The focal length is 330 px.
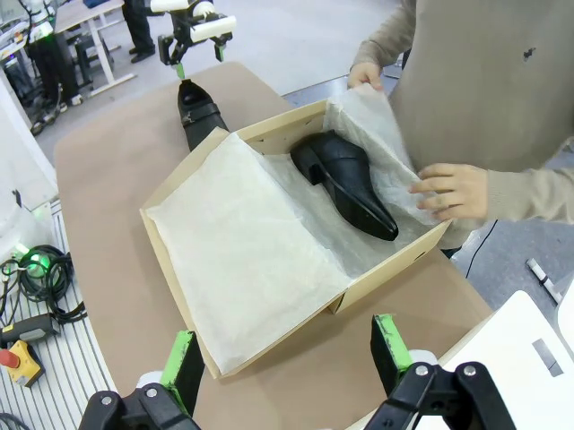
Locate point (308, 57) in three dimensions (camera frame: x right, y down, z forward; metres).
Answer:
(0.189, -1.227, 2.181)

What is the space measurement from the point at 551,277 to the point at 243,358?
4.574 ft

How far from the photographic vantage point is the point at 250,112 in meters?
0.743

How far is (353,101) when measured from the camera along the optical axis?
0.530 m

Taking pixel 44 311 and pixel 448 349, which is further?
pixel 44 311

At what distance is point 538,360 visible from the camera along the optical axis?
0.311 m

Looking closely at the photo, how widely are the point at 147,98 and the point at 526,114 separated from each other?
94.0cm

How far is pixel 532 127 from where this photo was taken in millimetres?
350

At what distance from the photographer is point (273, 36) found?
2.437 meters

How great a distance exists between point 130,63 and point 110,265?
104.19 inches

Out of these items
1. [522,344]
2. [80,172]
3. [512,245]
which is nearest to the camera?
[522,344]

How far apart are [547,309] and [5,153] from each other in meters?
2.654

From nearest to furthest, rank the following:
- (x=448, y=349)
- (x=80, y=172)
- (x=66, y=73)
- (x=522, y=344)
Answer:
(x=522, y=344)
(x=448, y=349)
(x=80, y=172)
(x=66, y=73)

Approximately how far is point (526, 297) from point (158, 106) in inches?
36.98

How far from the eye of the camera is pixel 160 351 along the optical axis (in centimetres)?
47.9

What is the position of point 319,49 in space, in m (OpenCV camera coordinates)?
(0.284, -1.332, 2.231)

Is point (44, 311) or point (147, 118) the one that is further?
point (147, 118)

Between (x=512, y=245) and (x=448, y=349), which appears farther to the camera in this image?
(x=512, y=245)

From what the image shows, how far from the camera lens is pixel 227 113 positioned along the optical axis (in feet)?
2.486

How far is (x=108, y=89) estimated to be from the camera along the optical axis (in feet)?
7.462

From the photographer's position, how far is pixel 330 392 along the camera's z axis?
1.358 ft

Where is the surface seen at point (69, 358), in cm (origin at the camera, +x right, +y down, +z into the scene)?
(-48.6, 30.6, 59.4)

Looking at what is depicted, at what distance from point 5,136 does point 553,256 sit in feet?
8.808
